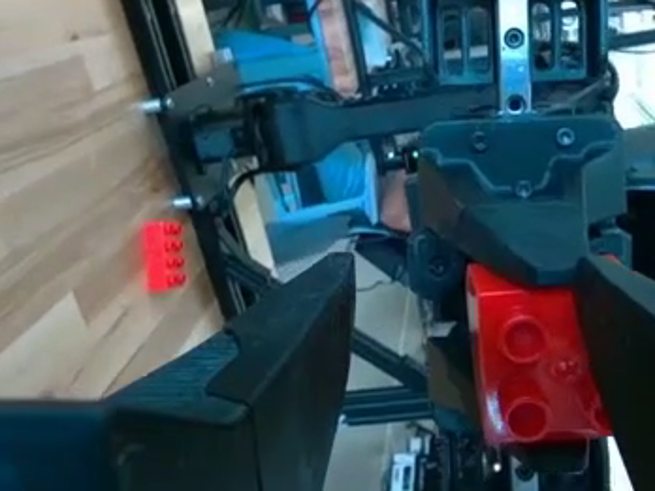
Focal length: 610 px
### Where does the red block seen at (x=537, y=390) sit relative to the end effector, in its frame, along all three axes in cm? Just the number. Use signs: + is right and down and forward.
(+1.3, +2.5, +0.2)

